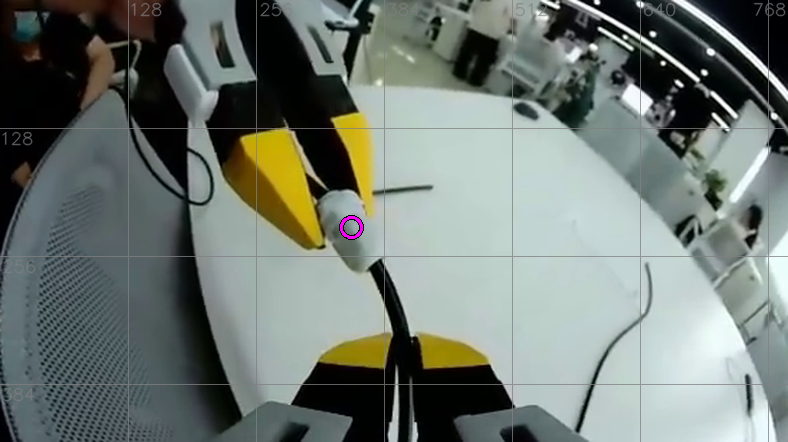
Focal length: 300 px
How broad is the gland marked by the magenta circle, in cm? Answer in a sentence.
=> A gripper closing on the gland marked by the magenta circle needs an opening of about 1.9 cm.
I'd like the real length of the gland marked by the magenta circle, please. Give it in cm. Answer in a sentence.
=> The physical length of the gland marked by the magenta circle comes to roughly 3.3 cm.
